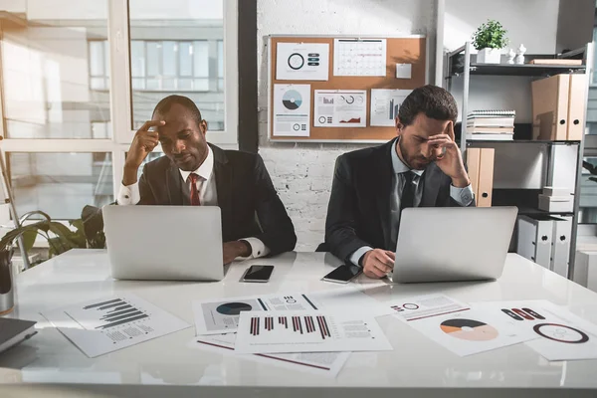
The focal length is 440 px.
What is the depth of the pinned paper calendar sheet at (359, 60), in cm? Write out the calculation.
Endpoints: (333, 58), (386, 58)
True size ~ 33.8 cm
Apparent size = 386 - 333 = 53 px
Distance from the camera = focal length * true size / apparent size = 440 * 33.8 / 53 = 280.6 cm
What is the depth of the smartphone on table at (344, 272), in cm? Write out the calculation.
Endpoints: (321, 279), (361, 270)
True size ~ 12.4 cm
Apparent size = sqrt((361 - 321)**2 + (279 - 270)**2) = 41 px
Distance from the camera = focal length * true size / apparent size = 440 * 12.4 / 41 = 133.1 cm
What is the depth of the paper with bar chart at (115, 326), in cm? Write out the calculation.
Endpoints: (42, 313), (188, 327)
True size ~ 32.1 cm
Apparent size = sqrt((188 - 42)**2 + (327 - 313)**2) = 147 px
Distance from the camera = focal length * true size / apparent size = 440 * 32.1 / 147 = 96.1 cm
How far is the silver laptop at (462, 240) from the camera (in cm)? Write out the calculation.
Endpoints: (396, 245), (510, 243)
True size ~ 31.0 cm
Apparent size = sqrt((510 - 396)**2 + (245 - 243)**2) = 114 px
Distance from the camera = focal length * true size / apparent size = 440 * 31.0 / 114 = 119.6 cm
